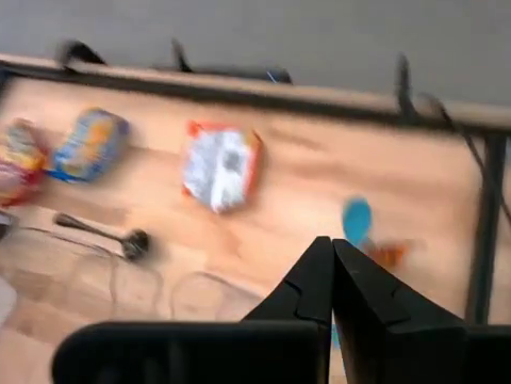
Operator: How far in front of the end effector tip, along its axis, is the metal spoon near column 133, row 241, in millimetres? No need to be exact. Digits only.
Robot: 323
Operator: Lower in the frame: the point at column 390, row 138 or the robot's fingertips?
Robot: the robot's fingertips
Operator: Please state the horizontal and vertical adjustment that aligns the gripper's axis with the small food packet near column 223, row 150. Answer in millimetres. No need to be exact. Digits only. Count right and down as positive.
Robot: -119, 56
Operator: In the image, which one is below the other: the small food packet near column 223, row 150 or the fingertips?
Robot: the fingertips
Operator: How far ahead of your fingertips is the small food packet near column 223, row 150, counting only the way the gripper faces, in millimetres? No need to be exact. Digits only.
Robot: 370
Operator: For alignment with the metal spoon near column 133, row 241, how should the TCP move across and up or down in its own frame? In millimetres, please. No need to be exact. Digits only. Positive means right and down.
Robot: -241, 171
